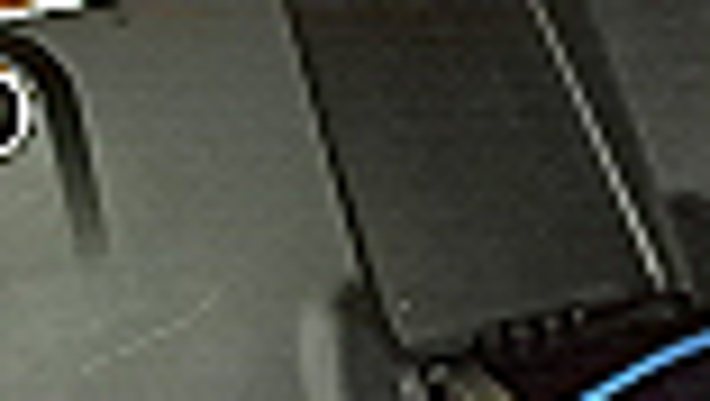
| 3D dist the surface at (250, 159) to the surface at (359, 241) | 0.075 m |
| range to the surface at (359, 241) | 0.449 m |
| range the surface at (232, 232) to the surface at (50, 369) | 0.107 m |
